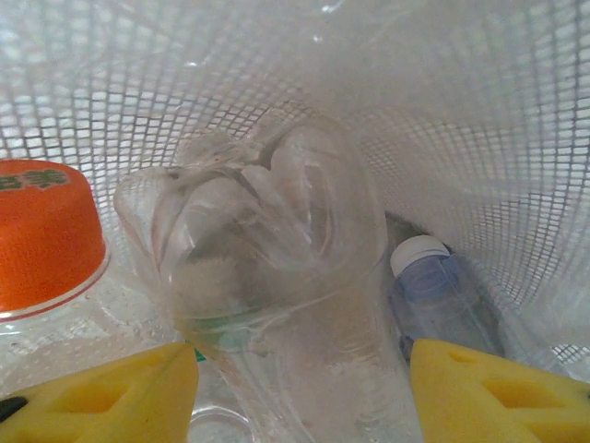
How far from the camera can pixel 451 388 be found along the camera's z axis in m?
0.070

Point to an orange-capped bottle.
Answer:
(41, 231)

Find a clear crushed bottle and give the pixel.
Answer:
(277, 277)

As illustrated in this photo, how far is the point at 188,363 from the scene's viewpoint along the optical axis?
8.7 cm

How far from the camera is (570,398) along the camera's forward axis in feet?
0.202

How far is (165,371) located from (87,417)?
18mm

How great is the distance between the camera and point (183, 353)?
85 mm

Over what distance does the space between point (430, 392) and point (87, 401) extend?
71 millimetres

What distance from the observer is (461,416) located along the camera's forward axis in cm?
6.6

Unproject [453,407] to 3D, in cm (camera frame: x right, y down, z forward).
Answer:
(3.1, 3.5, 7.0)

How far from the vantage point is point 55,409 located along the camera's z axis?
62mm

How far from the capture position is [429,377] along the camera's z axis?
8.1 cm

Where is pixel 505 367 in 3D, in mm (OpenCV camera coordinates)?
(43, 29, 73)

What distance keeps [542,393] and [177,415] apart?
0.074 meters

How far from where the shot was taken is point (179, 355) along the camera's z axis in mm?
82
